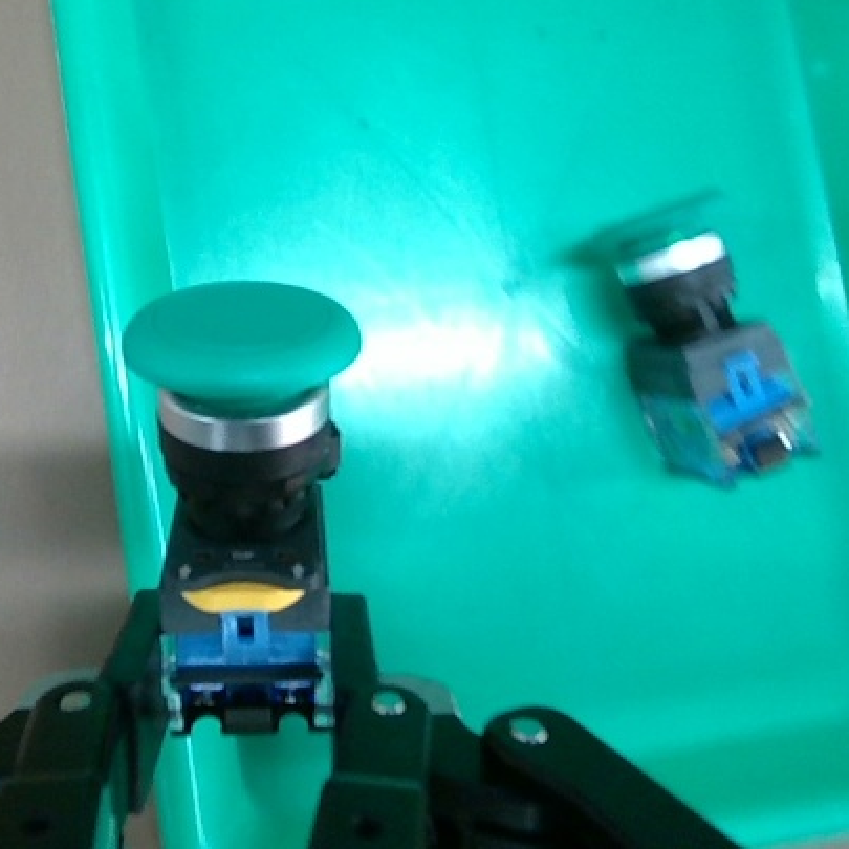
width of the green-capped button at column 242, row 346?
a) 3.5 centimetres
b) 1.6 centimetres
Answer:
a) 3.5 centimetres
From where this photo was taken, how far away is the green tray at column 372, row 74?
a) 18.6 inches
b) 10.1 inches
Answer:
b) 10.1 inches
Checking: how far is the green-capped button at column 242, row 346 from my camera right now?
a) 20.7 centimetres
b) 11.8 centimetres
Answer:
b) 11.8 centimetres
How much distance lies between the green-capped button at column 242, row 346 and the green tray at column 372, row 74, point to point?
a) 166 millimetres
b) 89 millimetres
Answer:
a) 166 millimetres
